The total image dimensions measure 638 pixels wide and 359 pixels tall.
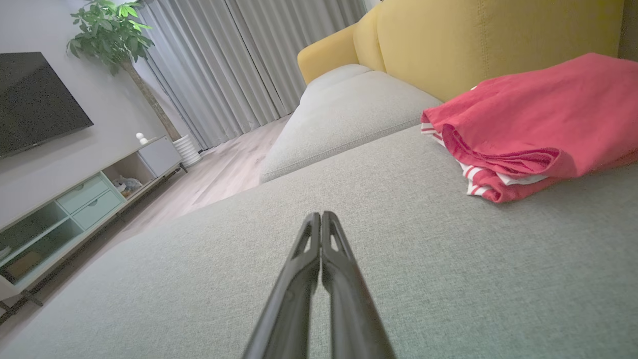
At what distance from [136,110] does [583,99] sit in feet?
12.57

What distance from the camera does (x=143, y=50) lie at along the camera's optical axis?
2798mm

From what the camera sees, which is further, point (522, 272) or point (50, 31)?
point (50, 31)

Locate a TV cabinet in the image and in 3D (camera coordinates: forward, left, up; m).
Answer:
[69, 210], at (1.701, 1.768, -0.216)

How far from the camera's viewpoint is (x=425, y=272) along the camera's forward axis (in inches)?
7.29

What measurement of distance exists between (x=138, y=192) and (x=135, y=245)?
2.28 m

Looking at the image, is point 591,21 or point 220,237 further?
point 591,21

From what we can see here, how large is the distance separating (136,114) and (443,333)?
3764mm

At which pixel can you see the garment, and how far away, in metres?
(527, 124), 0.230 metres

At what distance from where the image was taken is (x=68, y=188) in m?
1.74

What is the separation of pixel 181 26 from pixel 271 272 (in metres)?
4.08

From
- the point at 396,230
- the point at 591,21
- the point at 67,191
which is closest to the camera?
the point at 396,230

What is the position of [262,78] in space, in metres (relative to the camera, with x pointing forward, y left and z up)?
(3.549, 0.777, 1.381)

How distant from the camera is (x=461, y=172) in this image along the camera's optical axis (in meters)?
0.27

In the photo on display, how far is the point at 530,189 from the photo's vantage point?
20.7 cm

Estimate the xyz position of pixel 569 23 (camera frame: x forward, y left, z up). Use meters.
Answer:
(0.472, -0.478, 0.300)

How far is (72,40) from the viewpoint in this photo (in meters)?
2.47

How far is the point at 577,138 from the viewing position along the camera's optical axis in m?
0.20

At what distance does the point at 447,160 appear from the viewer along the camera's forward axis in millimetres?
297

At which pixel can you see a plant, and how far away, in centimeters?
(110, 32), 257.6 centimeters
